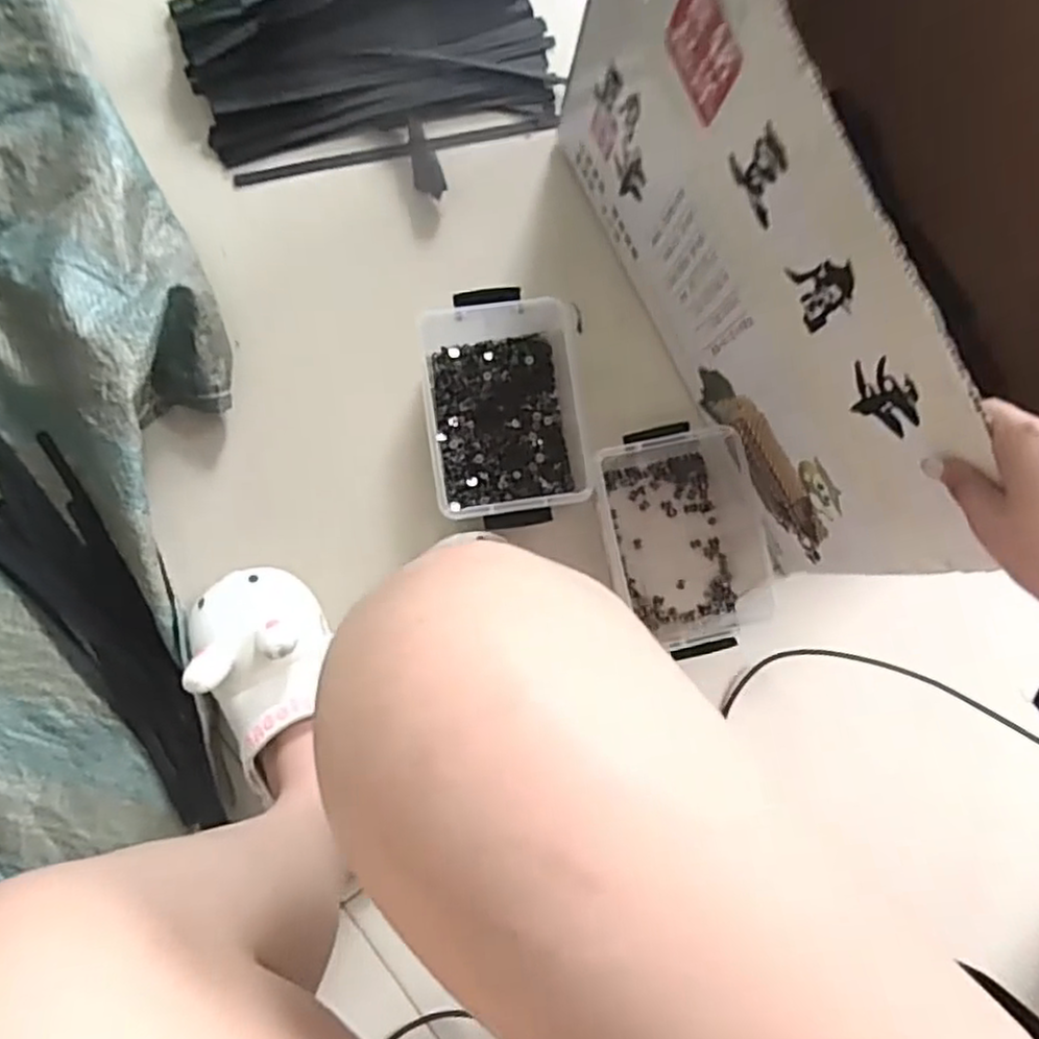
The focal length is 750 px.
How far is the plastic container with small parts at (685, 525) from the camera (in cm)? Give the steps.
Endpoints: (661, 437), (707, 644)
Real span ~ 18.2 cm
Span in the image = sqrt((707 - 661)**2 + (644 - 437)**2) = 212 px
Distance from the camera = focal length * real span / span in the image = 750 * 18.2 / 212 = 64.4 cm
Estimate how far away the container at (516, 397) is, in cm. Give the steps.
Endpoints: (484, 303), (484, 526)
Real span ~ 19.1 cm
Span in the image = 526 - 303 = 223 px
Distance from the camera = focal length * real span / span in the image = 750 * 19.1 / 223 = 64.2 cm
